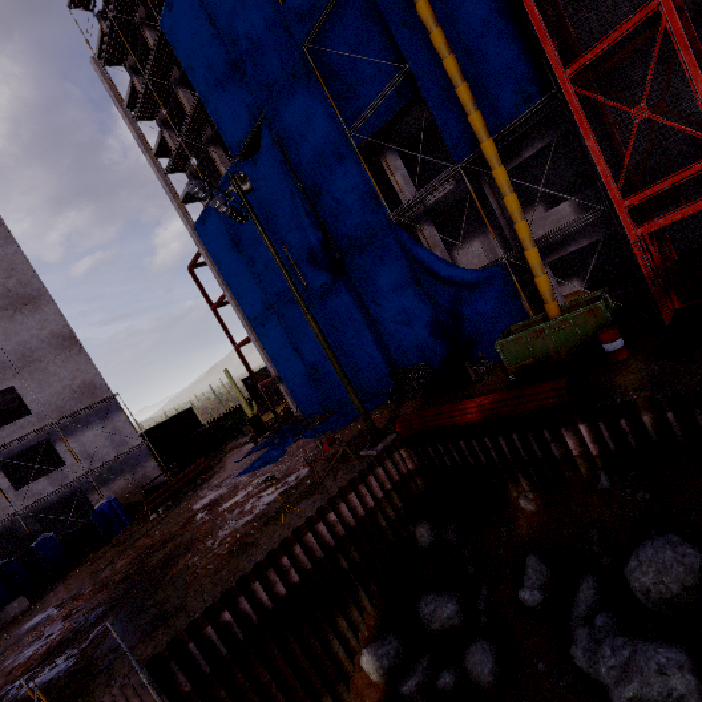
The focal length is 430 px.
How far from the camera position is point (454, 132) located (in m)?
15.8

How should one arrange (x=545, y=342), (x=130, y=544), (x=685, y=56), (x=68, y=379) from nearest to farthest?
(x=685, y=56) < (x=545, y=342) < (x=130, y=544) < (x=68, y=379)

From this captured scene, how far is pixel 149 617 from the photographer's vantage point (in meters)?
12.4

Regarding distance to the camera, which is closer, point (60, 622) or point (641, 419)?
point (641, 419)

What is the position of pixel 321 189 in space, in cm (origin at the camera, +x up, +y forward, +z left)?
(796, 2156, 137)

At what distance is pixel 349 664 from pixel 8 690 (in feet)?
33.1

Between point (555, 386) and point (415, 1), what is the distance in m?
13.5

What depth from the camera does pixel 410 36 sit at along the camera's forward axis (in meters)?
15.6

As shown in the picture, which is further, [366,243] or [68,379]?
[68,379]

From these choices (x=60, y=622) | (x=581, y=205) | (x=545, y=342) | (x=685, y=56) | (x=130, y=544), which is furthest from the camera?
(x=130, y=544)

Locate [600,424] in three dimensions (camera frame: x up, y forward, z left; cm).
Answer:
(-182, 998, -616)

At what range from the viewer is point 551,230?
1627cm

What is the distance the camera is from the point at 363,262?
850 inches

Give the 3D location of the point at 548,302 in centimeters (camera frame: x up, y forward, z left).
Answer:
(166, 1435, -689)

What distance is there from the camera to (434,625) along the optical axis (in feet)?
39.1

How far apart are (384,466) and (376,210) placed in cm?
1145

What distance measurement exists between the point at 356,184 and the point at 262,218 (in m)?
7.96

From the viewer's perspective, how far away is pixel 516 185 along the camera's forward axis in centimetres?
2065

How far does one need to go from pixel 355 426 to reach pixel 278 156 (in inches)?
561

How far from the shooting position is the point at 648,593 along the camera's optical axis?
7.54 meters

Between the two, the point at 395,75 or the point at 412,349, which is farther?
the point at 412,349

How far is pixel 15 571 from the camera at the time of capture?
24.3 metres

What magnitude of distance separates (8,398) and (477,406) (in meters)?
37.2
